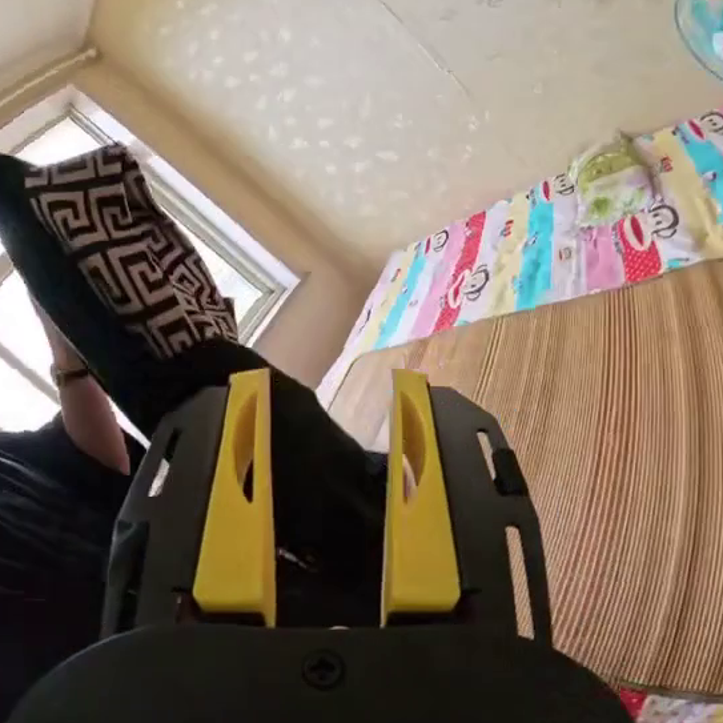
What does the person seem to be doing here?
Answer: They seem to be handling a dark piece of fabric with a patterned section beside a bed, perhaps to fold or move it.
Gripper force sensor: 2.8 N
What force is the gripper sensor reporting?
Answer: The gripper force sensor is reporting 2.8 N.
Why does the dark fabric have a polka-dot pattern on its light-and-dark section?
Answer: That section actually has a geometric, maze-like pattern rather than polka dots.
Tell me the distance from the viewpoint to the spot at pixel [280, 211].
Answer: 202 centimeters
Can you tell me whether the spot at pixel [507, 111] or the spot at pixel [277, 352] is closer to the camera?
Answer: the spot at pixel [507, 111]
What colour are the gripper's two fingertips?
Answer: The two fingertips are yellow.
